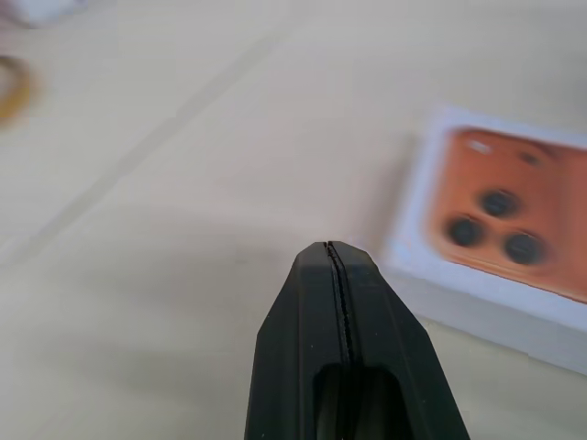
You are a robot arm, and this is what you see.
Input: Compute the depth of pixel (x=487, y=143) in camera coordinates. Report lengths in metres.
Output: Close to 0.139 m.
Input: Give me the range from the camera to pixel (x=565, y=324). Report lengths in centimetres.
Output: About 10.2 cm from the camera.
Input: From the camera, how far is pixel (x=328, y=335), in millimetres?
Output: The depth is 62 mm.
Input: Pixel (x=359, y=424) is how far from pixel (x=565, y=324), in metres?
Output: Close to 0.077 m.
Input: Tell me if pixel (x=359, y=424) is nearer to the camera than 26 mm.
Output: nope
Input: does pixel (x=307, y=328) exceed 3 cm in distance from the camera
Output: yep
